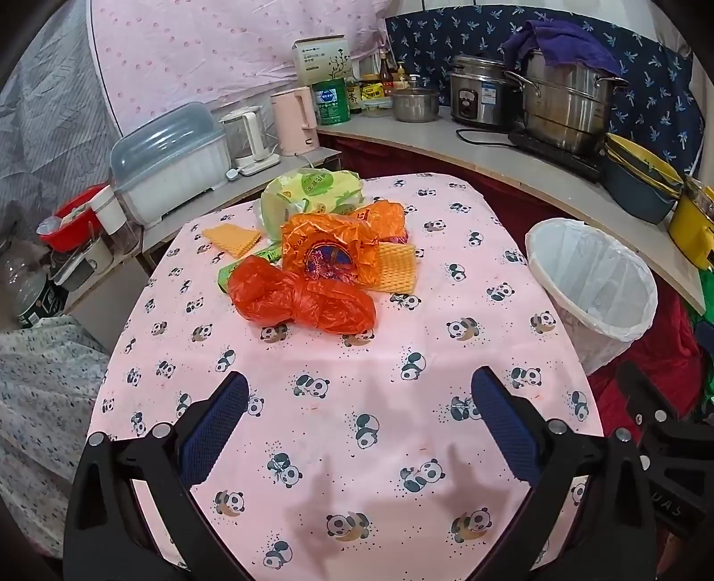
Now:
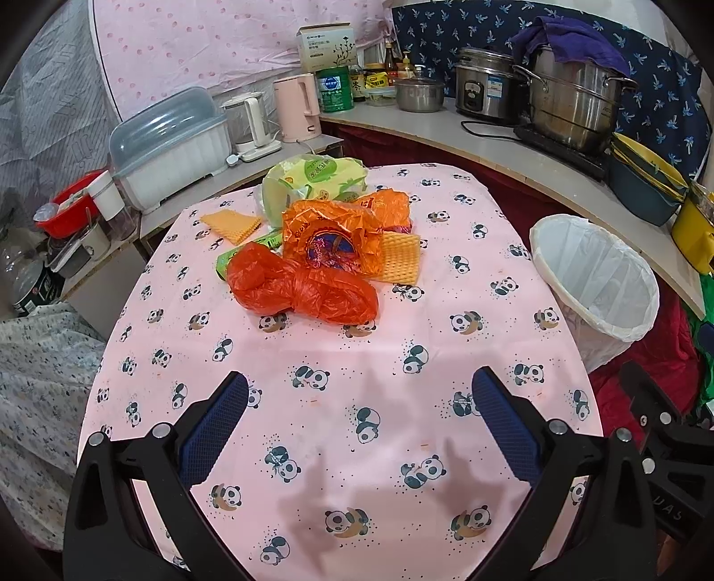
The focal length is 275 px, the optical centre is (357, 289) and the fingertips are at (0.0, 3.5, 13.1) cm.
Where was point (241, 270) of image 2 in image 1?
[241, 283]
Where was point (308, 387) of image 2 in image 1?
[308, 395]
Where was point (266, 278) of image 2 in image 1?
[266, 290]
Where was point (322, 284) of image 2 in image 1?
[320, 295]
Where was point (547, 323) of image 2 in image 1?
[543, 327]
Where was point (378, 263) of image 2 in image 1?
[375, 274]
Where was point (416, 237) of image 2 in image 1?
[411, 247]
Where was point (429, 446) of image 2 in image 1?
[428, 450]
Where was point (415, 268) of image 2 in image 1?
[411, 277]
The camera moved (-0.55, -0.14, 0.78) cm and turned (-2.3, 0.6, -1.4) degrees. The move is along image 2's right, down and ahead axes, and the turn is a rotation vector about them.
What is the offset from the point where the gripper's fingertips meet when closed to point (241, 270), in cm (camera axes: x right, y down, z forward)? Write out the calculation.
In image 1: (241, 283)
Lens distortion: small
Without the rotation = (241, 283) rotated by (2.3, -0.6, 1.4) degrees = (238, 269)
Disparity in x = 238 - 241 = -3 px, too small to triangulate
Depth by eye ≈ 25.0 cm
Right of the camera ≈ -11.3 cm
Down from the camera ≈ -1.9 cm
Offset = (right, down, depth) - fingertips = (-11.3, -1.9, 25.0) - (0.0, 3.5, 13.1) = (-11.3, -5.4, 11.9) cm
Between the fingers? no
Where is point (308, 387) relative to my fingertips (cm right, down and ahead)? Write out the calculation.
In image 1: (308, 395)
Lens distortion: small
Without the rotation = (308, 395) rotated by (2.3, -0.6, 1.4) degrees = (303, 381)
Disparity in y = 381 - 387 = -6 px, too small to triangulate
Depth by eye ≈ 25.3 cm
Right of the camera ≈ -4.8 cm
Down from the camera ≈ 9.5 cm
Offset = (right, down, depth) - fingertips = (-4.8, 9.5, 25.3) - (0.0, 3.5, 13.1) = (-4.8, 6.0, 12.2) cm
Between the fingers? no
